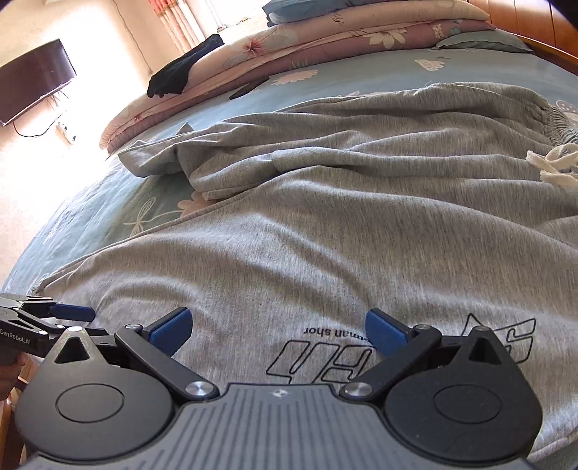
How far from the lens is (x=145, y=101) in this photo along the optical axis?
983mm

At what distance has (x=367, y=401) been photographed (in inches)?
2.15

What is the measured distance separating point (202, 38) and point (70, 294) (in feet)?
8.824

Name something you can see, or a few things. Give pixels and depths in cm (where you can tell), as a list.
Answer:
- printed black logo [361, 356]: 13.4 cm
- trousers [325, 224]: 20.2 cm
- television [33, 80]
- black garment [181, 71]: 85.3 cm

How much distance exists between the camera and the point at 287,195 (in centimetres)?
24.0

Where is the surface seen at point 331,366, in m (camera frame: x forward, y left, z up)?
(0.138, -0.028, -0.065)

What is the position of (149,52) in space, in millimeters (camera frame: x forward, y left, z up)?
(1935, 1339, 2010)

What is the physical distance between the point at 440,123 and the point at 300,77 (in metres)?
0.563

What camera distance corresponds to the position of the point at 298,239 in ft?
0.658

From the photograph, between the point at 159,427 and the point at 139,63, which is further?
the point at 139,63

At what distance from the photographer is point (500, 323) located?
10.6 centimetres

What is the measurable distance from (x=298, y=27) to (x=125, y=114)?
2.990 feet

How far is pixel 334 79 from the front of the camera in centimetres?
53.7

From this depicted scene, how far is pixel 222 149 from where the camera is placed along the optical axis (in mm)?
357

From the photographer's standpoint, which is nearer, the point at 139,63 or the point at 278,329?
the point at 278,329

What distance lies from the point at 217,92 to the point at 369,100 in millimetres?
869

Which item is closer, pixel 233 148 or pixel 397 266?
pixel 397 266

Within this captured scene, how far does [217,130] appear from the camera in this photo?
0.371 metres
